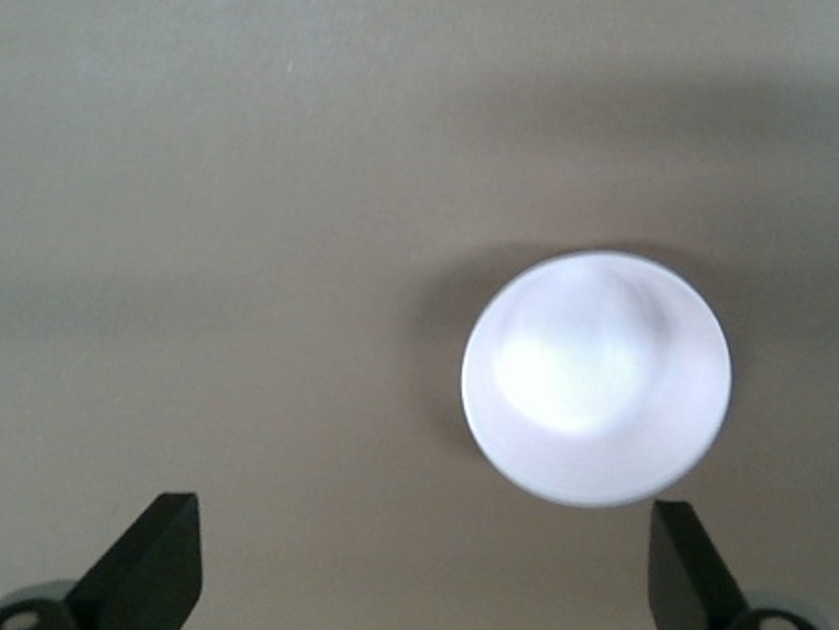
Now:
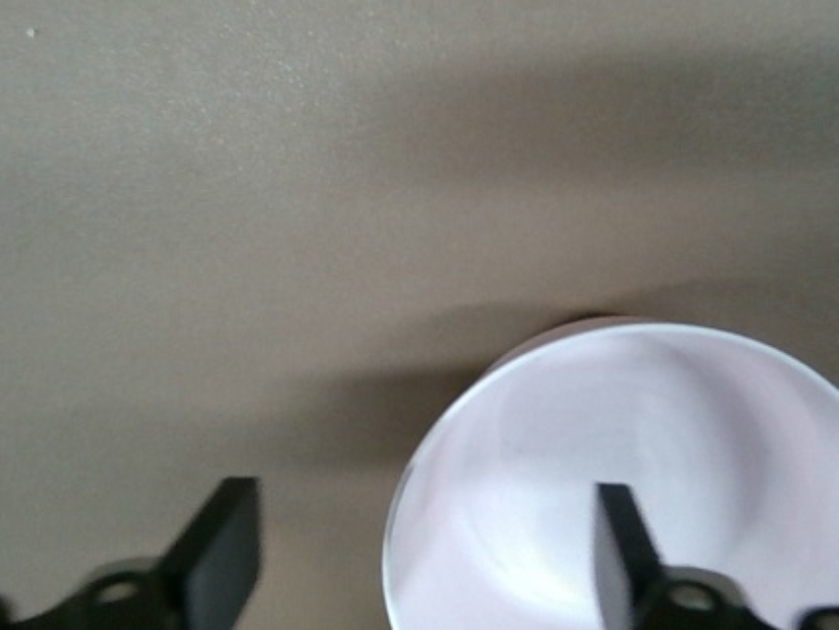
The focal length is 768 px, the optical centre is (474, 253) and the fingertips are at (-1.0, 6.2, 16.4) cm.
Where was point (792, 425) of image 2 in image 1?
[682, 330]
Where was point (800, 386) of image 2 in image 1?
[689, 305]
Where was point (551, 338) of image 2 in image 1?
[552, 262]
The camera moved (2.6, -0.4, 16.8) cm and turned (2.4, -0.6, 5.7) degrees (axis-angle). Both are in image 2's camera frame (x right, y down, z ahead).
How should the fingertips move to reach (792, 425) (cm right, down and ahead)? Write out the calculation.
In image 1: (682, 330)
Lens distortion: small
With the camera's turn undone = (682, 330) rotated by (-2.4, 0.6, -5.7) degrees = (700, 341)
Disparity in x = 700 - 792 = -92 px
Pixels from centre = 700 - 474 = 226 px
Depth = (focal length · move right - pixels from centre · move ahead) / disparity = (768 · 2.6 - 226 · 16.8) / (-92) = (1996.8 - 3796.8) / (-92) = -1800 / (-92) = 19.6 cm
Right of the camera = (x - centre x) · depth / focal length = (792 - 474) · 19.6 / 768 = 8.1 cm
Down from the camera = (y - centre y) · depth / focal length = (425 - 253) · 19.6 / 768 = 4.4 cm
From the fingertips = (right, down, depth) - fingertips = (8.1, 4.4, 19.6) - (-1.0, 6.2, 16.4) = (9.1, -1.8, 3.2) cm
Is that point where the fingertips would close? no
